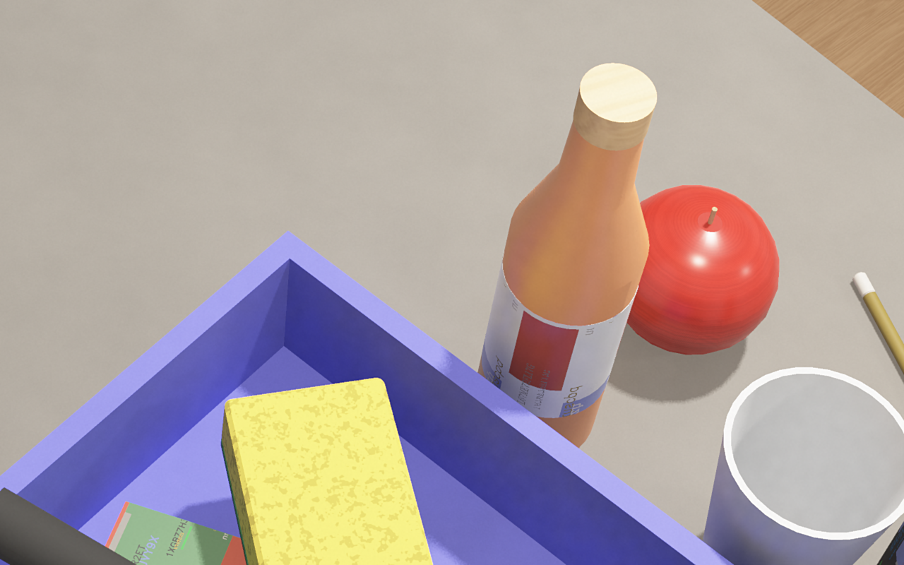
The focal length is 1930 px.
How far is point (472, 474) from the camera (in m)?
0.884
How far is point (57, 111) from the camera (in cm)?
100.3
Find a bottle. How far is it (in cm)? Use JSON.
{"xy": [574, 260], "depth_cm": 79.1}
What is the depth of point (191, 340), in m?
0.841
